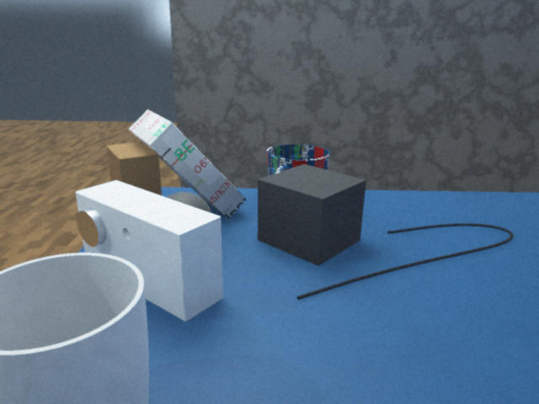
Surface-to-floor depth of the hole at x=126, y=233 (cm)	0.4
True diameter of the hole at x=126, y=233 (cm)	1.0
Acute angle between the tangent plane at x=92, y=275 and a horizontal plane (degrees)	89
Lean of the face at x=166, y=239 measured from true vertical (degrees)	0
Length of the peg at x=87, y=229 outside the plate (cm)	0.7
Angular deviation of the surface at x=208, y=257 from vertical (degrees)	0
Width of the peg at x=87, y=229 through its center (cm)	3.2
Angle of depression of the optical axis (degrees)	21
